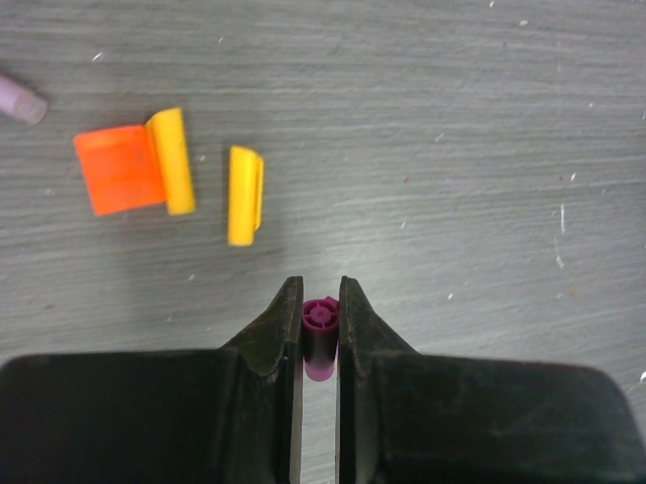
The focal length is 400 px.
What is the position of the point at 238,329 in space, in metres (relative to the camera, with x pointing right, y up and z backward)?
(-0.040, -0.041, -0.187)

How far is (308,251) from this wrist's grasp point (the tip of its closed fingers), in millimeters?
44

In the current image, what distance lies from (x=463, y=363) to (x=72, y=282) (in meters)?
0.17

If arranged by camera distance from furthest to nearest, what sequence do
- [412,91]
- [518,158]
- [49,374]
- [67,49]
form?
1. [518,158]
2. [412,91]
3. [67,49]
4. [49,374]

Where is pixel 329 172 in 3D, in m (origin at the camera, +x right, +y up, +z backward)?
(0.003, 0.034, -0.188)

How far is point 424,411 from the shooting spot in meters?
0.04

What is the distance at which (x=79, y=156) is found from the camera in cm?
14.9

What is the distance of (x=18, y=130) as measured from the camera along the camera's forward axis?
0.492ft

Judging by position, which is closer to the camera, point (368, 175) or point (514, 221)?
point (368, 175)

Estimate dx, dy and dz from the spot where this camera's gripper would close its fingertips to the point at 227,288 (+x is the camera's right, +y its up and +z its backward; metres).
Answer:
(-0.042, -0.004, -0.033)

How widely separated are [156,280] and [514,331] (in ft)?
0.66

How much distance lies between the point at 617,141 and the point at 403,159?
0.472ft

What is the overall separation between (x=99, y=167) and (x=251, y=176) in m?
0.06

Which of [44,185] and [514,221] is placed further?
[514,221]

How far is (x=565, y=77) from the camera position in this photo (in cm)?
21.8

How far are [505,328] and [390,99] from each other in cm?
14.9

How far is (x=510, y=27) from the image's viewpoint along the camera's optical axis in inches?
7.98

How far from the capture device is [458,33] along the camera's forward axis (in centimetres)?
19.5

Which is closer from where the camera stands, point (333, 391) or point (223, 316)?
point (223, 316)

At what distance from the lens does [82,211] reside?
16.0 centimetres

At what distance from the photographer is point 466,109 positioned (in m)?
0.20

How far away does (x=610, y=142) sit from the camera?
234 millimetres

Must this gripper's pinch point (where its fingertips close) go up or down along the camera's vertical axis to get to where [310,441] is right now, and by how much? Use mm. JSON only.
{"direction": "down", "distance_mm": 88}

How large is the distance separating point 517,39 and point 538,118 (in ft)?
0.14

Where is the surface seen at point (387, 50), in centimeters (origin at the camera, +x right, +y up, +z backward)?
(3.0, 9.1, -18.6)

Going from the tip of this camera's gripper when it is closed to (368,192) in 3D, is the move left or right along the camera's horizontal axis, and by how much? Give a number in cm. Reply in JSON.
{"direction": "right", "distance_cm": 2.5}

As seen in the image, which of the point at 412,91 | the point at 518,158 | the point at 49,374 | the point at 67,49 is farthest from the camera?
the point at 518,158
